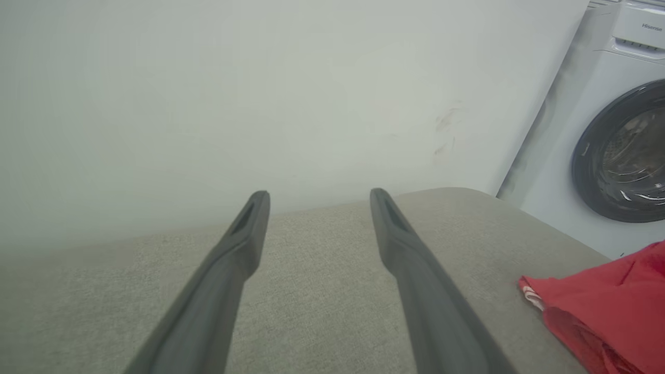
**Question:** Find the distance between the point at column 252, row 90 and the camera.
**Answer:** Roughly 42.6 cm.

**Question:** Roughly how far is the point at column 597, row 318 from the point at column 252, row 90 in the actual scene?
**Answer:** Roughly 50.8 cm.

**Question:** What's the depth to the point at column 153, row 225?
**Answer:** Roughly 43.9 cm.

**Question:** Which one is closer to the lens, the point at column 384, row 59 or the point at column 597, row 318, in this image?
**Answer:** The point at column 597, row 318.

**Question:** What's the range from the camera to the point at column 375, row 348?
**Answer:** Roughly 20.1 cm.

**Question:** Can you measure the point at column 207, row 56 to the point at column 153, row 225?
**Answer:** Roughly 29.8 cm.

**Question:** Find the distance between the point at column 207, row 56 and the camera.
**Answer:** Roughly 37.4 cm.

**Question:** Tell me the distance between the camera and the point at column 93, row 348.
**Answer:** Roughly 17.1 cm.

